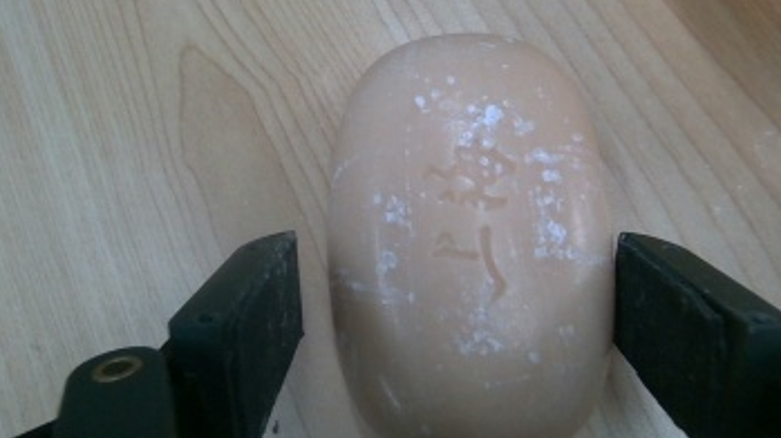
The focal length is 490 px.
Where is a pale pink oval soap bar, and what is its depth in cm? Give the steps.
Location: (473, 233)
Edge pixels: (330, 251), (612, 251)
Size in the image = 612 - 330 = 282 px
Actual size: about 4.8 cm
Depth = focal length * actual size / size in the image = 490 * 4.8 / 282 = 8.3 cm
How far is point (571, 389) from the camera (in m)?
0.078
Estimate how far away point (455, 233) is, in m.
0.079
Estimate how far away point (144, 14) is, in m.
0.136
